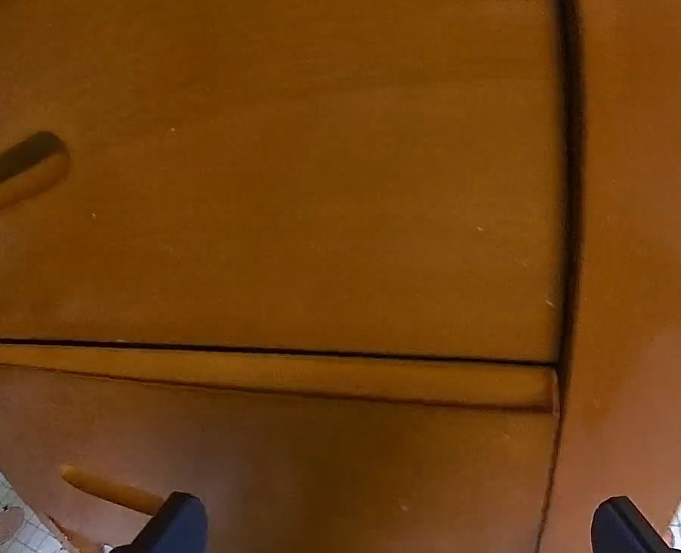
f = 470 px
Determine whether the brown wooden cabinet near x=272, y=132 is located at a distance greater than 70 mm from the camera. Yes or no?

Yes.

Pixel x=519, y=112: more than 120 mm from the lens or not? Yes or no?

No.

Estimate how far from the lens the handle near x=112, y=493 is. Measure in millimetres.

Approx. 223 mm.

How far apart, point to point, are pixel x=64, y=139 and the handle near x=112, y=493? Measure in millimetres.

Approx. 194 mm.

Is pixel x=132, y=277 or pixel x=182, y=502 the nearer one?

Pixel x=182, y=502.

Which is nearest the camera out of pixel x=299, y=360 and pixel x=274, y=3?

Pixel x=274, y=3.

